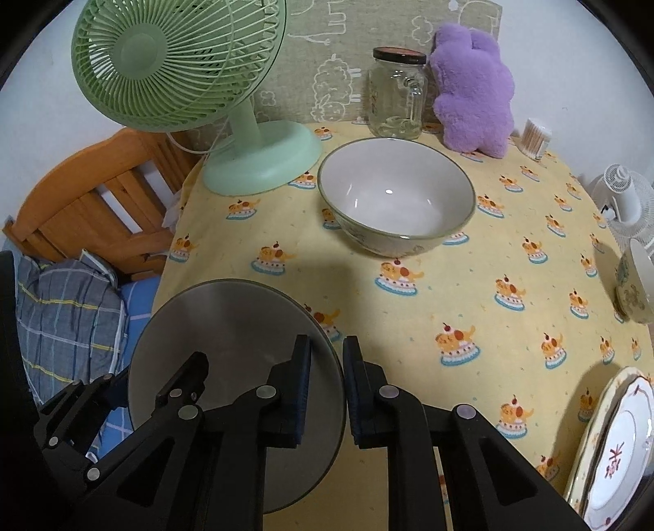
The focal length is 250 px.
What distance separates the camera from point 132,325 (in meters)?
0.526

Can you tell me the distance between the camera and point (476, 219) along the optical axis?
0.239m

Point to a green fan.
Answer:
(180, 65)

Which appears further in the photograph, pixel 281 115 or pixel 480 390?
pixel 281 115

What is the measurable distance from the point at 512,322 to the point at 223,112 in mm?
330

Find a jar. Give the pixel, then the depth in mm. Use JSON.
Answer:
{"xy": [397, 94], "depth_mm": 249}

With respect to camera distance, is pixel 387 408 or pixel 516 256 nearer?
pixel 387 408

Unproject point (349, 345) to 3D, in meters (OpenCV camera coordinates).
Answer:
(0.011, 0.029, 0.110)

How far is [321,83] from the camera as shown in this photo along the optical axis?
1.012 ft

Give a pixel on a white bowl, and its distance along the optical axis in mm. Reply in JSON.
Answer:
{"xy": [397, 199], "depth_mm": 223}

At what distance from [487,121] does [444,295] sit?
0.891 feet

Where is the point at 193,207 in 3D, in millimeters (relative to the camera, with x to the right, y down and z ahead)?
(-168, -92, 280)

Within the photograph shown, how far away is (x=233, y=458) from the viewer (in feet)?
0.160

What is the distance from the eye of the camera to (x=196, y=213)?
27.2 centimetres

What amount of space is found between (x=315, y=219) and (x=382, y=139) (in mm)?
105

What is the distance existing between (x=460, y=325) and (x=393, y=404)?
0.146m

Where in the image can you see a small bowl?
[636, 282]

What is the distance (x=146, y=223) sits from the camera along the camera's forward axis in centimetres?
49.6

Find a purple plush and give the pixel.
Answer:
(474,82)

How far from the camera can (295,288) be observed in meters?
0.213

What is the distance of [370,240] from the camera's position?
0.166 metres

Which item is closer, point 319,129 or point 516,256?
point 516,256
